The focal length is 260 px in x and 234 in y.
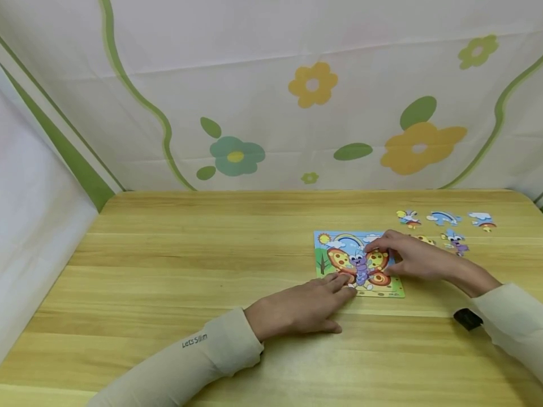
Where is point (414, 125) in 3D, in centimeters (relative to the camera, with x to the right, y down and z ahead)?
(26.8, -16.3, 50.3)

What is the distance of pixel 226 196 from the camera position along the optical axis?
660mm

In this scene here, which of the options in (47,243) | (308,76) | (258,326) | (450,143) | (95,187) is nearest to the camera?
(258,326)

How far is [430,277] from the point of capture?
418 millimetres

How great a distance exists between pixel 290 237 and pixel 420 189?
13.92 inches

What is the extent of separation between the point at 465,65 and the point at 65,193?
29.66 inches

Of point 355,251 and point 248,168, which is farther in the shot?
point 248,168

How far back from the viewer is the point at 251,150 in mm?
566

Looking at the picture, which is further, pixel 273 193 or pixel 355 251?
pixel 273 193

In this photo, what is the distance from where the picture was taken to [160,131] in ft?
1.73

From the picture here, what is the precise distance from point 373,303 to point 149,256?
1.458 ft

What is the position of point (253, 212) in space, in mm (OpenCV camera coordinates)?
(-43, 25, 615)

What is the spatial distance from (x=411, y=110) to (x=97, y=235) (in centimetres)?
71.0

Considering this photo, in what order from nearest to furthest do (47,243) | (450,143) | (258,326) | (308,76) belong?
1. (258,326)
2. (308,76)
3. (47,243)
4. (450,143)

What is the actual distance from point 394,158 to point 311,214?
220 mm

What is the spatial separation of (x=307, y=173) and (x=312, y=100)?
0.644 ft

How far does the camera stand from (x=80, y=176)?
0.57 meters

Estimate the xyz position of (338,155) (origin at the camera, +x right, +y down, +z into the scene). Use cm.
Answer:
(14.3, -11.5, 57.0)

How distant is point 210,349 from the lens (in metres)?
0.32

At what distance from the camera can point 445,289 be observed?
0.46 meters

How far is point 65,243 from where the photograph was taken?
530 mm

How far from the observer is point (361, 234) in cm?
55.8

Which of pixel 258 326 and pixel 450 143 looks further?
pixel 450 143
